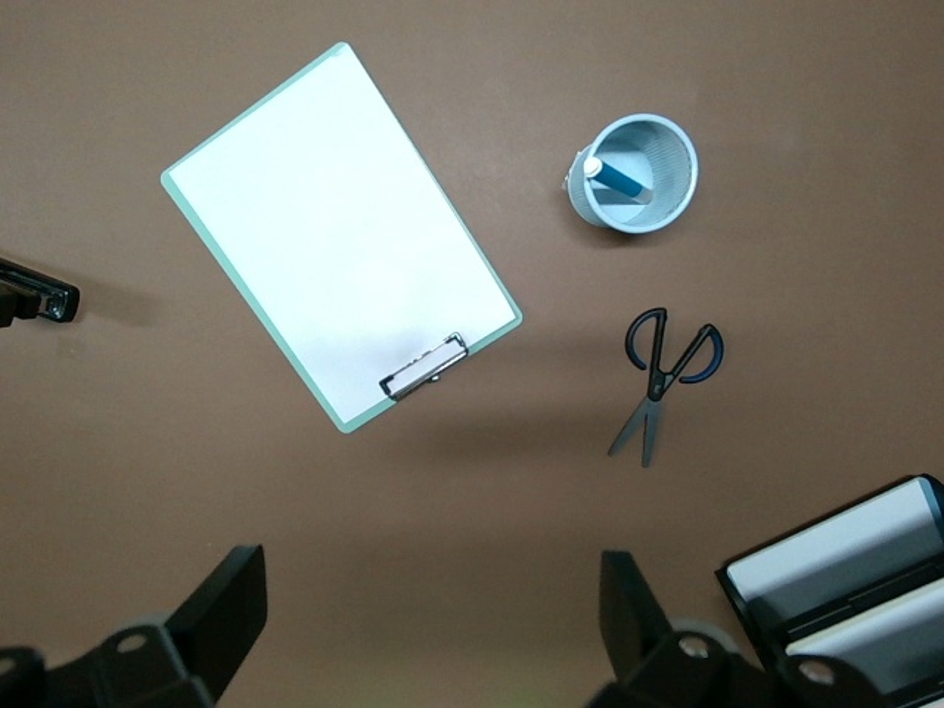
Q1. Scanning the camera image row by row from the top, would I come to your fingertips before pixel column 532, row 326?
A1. No.

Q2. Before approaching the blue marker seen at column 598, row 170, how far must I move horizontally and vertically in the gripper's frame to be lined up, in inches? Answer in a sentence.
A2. The sideways and vertical offset from the gripper's axis to the blue marker seen at column 598, row 170 is 4.3 inches right and 6.7 inches up.

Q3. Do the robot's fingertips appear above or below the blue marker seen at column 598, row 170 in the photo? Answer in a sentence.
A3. In the photo, the robot's fingertips are below the blue marker seen at column 598, row 170.

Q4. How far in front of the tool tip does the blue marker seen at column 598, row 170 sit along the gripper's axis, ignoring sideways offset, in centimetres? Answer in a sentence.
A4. The fingertips would draw even with the blue marker seen at column 598, row 170 after a forward move of 29.9 centimetres.

